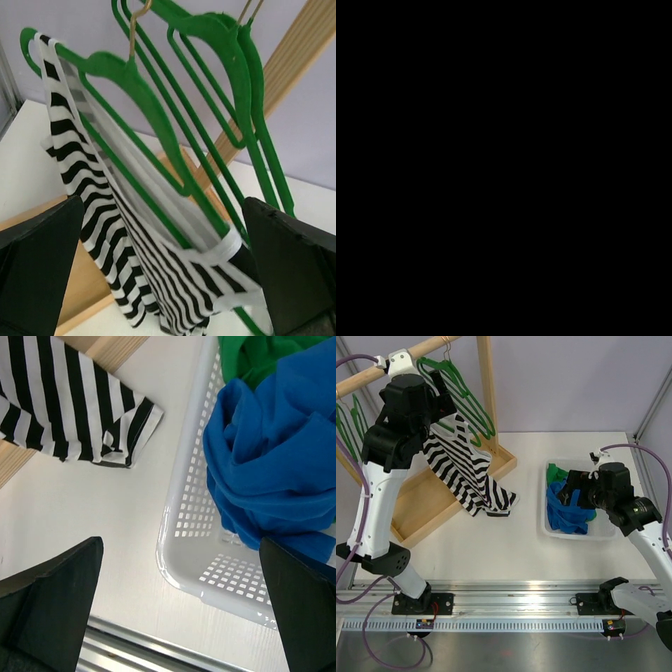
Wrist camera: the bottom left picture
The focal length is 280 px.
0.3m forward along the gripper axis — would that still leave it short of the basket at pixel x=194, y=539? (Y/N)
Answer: N
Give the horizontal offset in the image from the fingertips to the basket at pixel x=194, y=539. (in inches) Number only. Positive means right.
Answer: 0.6
